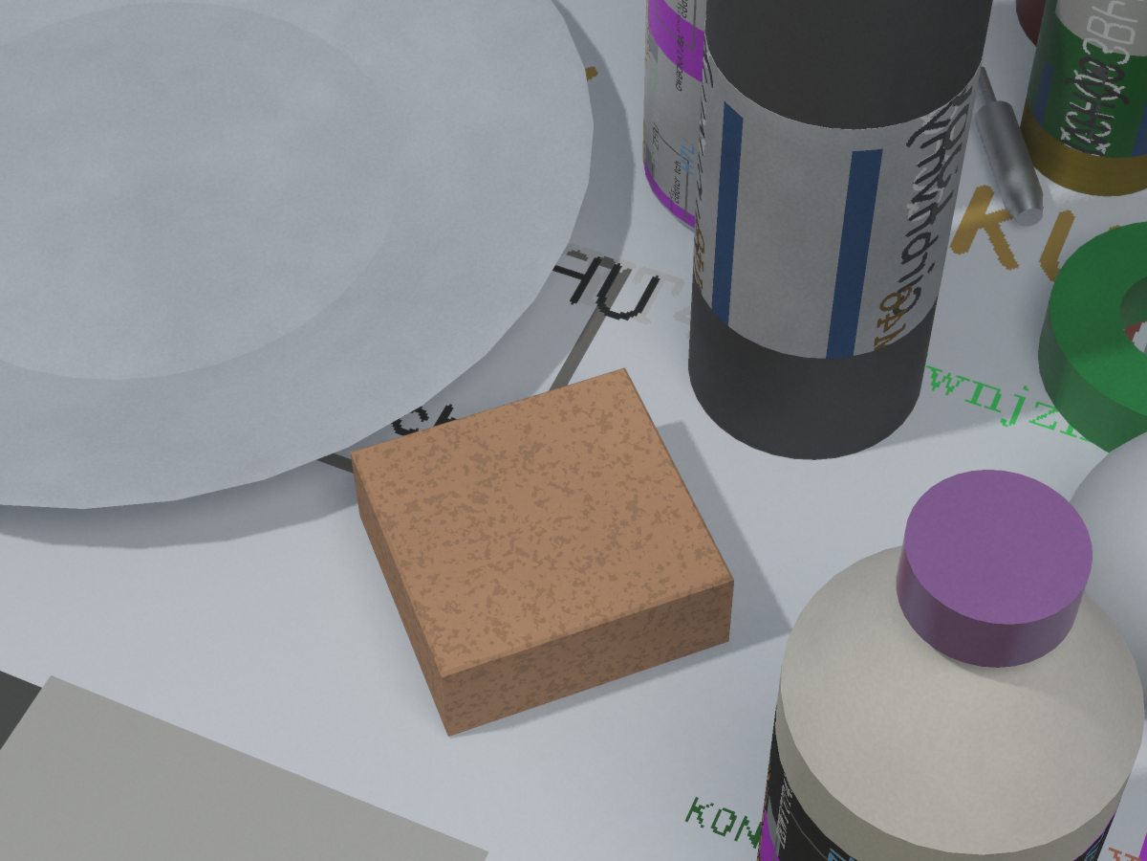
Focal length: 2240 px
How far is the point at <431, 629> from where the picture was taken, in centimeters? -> 49.3 centimetres
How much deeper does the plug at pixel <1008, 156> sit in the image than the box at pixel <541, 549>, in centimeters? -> 9.7 centimetres
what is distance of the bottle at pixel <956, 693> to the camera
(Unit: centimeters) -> 36.6 centimetres
